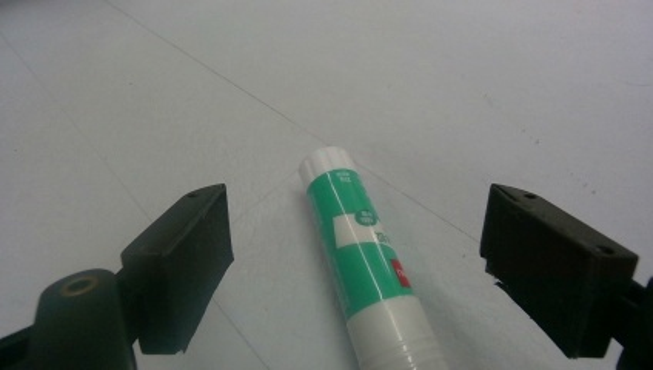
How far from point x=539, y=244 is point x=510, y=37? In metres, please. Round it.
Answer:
0.21 m.
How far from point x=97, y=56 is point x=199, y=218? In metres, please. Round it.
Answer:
0.27 m.
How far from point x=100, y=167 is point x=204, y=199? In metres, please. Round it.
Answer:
0.14 m.
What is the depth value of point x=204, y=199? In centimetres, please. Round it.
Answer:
9 cm.
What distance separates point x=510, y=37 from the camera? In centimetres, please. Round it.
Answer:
23 cm.
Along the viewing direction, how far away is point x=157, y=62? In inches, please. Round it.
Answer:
10 in.
